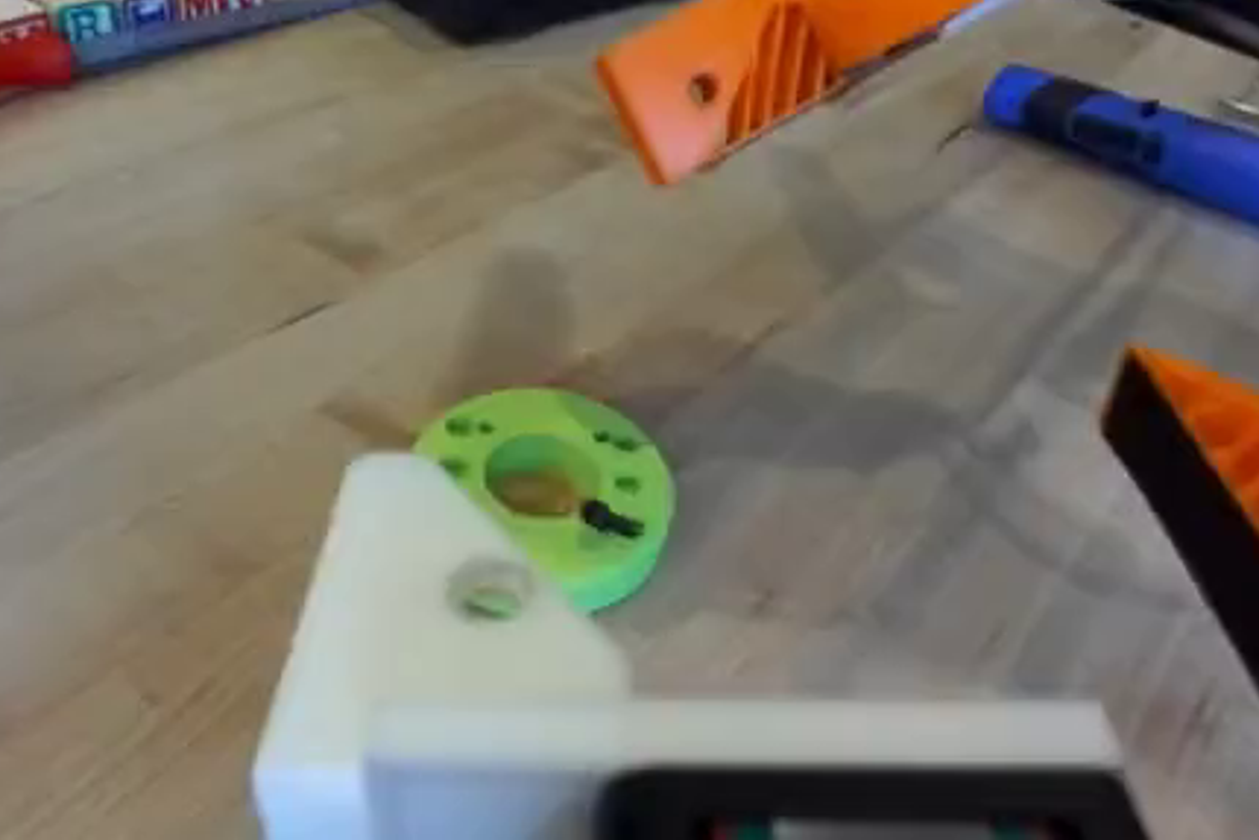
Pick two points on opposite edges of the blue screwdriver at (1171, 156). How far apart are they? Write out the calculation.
Physical size ~ 4.4 cm
Opposite edges: (1162, 188), (1184, 112)
Apparent size = sqrt((1184 - 1162)**2 + (188 - 112)**2) = 79 px
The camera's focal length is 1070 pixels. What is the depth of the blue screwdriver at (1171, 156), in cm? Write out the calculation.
Distance = focal length * physical size / apparent size = 1070 * 4.4 / 79 = 59.6 cm
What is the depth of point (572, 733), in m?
0.093
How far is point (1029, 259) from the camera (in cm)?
54.4
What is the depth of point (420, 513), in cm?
12.5
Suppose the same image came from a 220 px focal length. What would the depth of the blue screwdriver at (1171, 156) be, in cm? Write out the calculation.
Distance = focal length * physical size / apparent size = 220 * 4.4 / 79 = 12.3 cm
